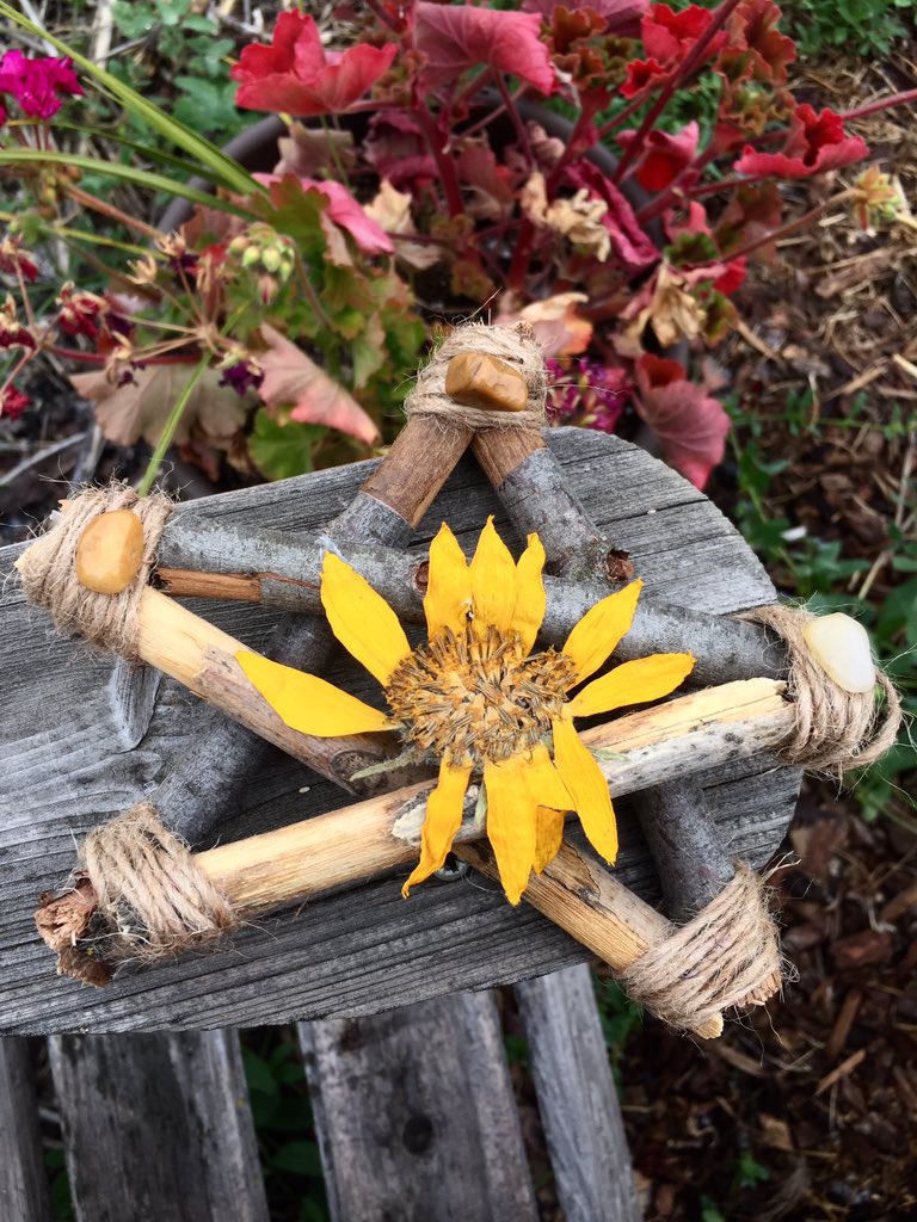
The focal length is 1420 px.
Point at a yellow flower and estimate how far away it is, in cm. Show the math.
Location: (481, 698)
Opposite edges: (324, 606), (607, 785)
Apparent size = sqrt((607 - 324)^2 + (785 - 606)^2) = 335 px
True size: about 7.2 cm
Distance = focal length * true size / apparent size = 1420 * 7.2 / 335 = 30.5 cm
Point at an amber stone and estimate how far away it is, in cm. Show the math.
Location: (486, 383)
Opposite edges: (447, 369), (527, 399)
Apparent size = sqrt((527 - 447)^2 + (399 - 369)^2) = 85 px
True size: about 2.0 cm
Distance = focal length * true size / apparent size = 1420 * 2.0 / 85 = 33.4 cm
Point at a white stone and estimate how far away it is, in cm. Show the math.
Location: (842, 650)
Opposite edges: (818, 616), (871, 691)
Apparent size = sqrt((871 - 818)^2 + (691 - 616)^2) = 92 px
True size: about 2.1 cm
Distance = focal length * true size / apparent size = 1420 * 2.1 / 92 = 32.4 cm
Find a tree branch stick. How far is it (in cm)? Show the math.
Location: (404, 814)
Opposite edges: (49, 936), (788, 728)
Apparent size = sqrt((788 - 49)^2 + (936 - 728)^2) = 768 px
True size: about 17.4 cm
Distance = focal length * true size / apparent size = 1420 * 17.4 / 768 = 32.2 cm
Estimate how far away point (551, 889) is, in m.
0.335
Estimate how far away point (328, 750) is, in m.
0.324
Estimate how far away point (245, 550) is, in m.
0.332
